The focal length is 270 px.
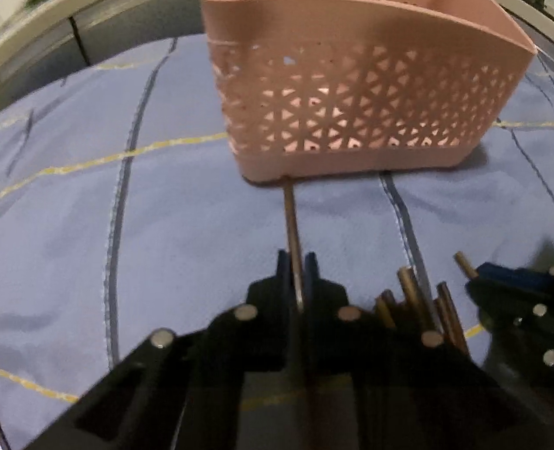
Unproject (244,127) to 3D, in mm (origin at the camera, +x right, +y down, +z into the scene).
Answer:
(-14, -41, 109)

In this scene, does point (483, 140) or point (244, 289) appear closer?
point (244, 289)

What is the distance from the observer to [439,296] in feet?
0.394

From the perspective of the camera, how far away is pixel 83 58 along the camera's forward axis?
1.048 ft

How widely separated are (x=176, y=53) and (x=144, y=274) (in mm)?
227

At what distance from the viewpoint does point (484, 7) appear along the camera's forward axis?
83 millimetres

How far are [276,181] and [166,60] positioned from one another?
7.47 inches

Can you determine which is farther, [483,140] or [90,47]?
[90,47]

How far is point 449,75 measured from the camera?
0.085m

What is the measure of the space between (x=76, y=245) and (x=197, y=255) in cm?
8.3

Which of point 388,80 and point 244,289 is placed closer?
point 388,80

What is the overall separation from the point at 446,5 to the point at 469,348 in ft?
0.718

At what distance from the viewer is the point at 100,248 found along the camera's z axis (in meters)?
0.131

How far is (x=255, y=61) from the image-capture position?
0.080 metres

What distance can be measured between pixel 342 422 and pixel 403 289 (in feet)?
0.237

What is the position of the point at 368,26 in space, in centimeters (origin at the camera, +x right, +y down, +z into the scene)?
(3.0, -6.5, 6.8)

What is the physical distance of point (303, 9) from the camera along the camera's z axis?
0.204 ft

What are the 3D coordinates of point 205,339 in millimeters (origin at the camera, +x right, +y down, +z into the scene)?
(-21, 33, 71)

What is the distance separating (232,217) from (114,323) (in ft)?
0.284

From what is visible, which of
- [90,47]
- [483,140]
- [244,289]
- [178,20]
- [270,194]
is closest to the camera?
[244,289]

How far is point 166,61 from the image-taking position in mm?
215

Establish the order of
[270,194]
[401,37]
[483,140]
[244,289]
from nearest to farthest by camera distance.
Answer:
[401,37]
[244,289]
[270,194]
[483,140]

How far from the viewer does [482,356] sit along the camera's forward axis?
103mm
